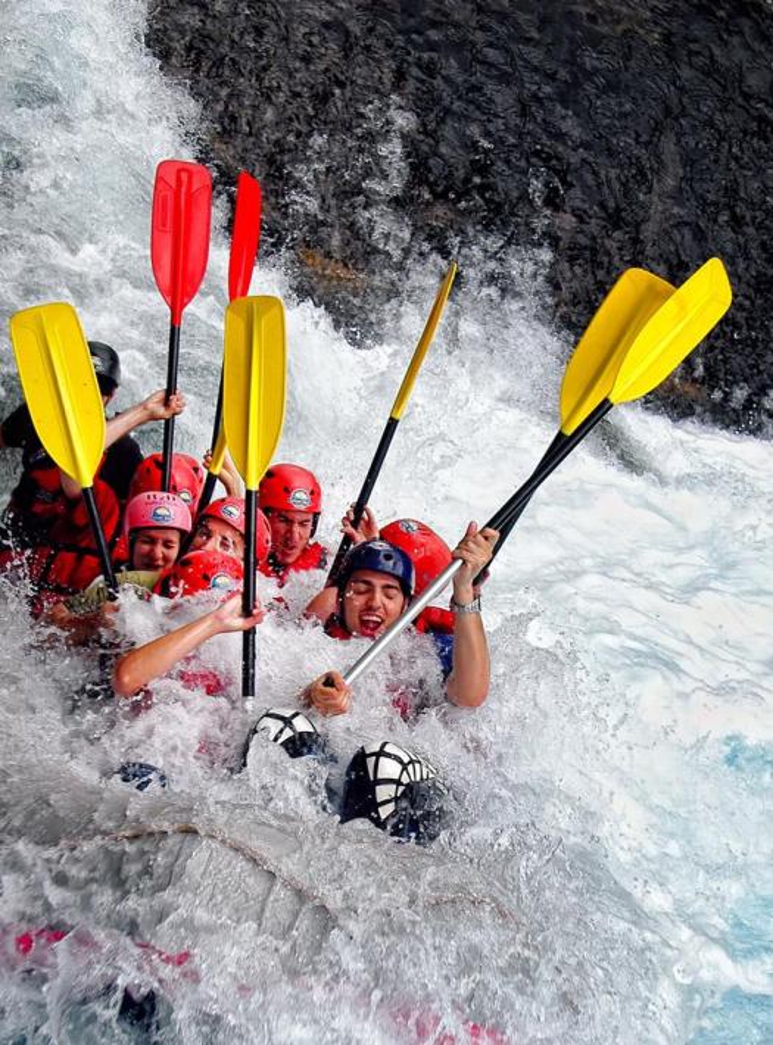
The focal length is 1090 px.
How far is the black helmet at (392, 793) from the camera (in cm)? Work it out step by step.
Opposite edges: (344, 778), (444, 809)
Real size: about 28.6 cm
Size in the image = sqrt((444 - 344)^2 + (809 - 778)^2) = 105 px
Distance from the camera = focal length * real size / size in the image = 1090 * 28.6 / 105 = 296.9 cm
